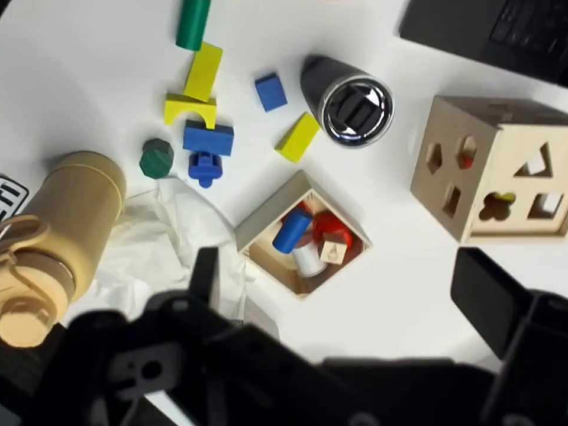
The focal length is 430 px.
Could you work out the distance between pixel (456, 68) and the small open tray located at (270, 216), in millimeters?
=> 297 millimeters.
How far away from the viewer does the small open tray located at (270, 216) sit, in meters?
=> 0.573 meters.
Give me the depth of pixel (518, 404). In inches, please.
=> 3.0 inches.
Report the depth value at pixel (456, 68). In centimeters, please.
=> 56.0 centimeters.
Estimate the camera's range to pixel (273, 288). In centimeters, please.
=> 69.0 centimeters.
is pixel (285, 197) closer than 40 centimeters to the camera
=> No.
